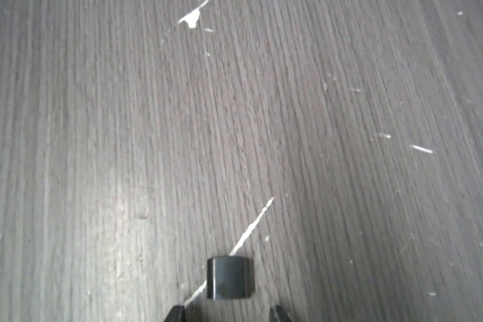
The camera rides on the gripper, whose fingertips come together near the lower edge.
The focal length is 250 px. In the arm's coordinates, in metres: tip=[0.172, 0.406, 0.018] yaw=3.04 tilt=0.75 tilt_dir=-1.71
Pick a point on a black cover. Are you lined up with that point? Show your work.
Black cover: pixel (231, 277)
Where the gripper would land if lowered straight down: (233, 315)
Error right in the picture ≈ -0.001 m
Error up in the picture ≈ 0.013 m
Picture right, in the arm's axes = (cos(yaw), sin(yaw)) = (cos(3.04), sin(3.04)) = (-0.995, 0.101)
Picture up, in the arm's axes = (-sin(yaw), cos(yaw)) = (-0.101, -0.995)
Move = error right × picture right + error up × picture up = -0.001 × (-0.995, 0.101) + 0.013 × (-0.101, -0.995) = (0.000, -0.013) m
Goal = tip + move = (0.172, 0.406) + (0.000, -0.013) = (0.172, 0.393) m
Distance to move = √(0.000² + (-0.013)²) = 0.013 m
Lined up (within 0.02 m)? 0.013 < 0.02, so yes
